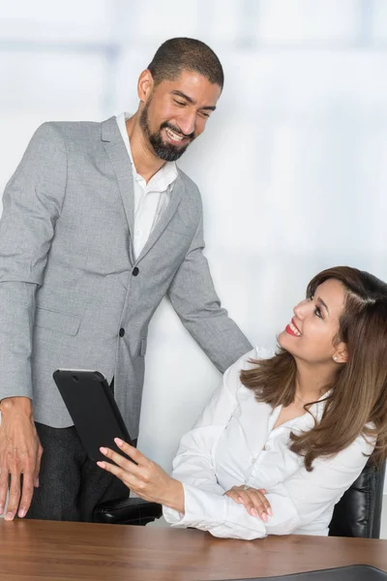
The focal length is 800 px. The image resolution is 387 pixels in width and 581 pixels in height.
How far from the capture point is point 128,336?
263 cm

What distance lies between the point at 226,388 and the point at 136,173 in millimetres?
766

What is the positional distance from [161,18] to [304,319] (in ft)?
4.25

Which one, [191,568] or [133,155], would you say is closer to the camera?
[191,568]

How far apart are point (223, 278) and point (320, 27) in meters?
0.98

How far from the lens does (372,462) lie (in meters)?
2.23

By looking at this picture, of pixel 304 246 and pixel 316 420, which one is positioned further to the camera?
pixel 304 246

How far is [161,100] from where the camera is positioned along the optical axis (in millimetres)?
2514

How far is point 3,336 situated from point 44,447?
0.46 metres

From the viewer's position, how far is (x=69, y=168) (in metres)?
2.44

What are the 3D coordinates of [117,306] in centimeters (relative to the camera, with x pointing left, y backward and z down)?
(24, -255, 5)

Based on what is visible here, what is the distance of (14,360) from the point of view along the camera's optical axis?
87.1 inches

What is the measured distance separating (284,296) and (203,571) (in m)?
1.54

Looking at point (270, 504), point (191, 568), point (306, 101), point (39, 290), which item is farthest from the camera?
point (306, 101)

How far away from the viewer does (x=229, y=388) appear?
2.46 m

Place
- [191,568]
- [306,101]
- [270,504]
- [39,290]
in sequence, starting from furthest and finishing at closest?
[306,101] > [39,290] > [270,504] > [191,568]

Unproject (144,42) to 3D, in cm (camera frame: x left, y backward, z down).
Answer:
(18, -292, -91)

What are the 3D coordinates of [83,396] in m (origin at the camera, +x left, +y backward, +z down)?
(0.25, -1.81, 0.24)

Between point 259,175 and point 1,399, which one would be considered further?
point 259,175

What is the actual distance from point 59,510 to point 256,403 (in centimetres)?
71

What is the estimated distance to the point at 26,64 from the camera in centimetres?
296

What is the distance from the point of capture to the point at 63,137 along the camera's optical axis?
8.11 feet

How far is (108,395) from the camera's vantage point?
1784 millimetres
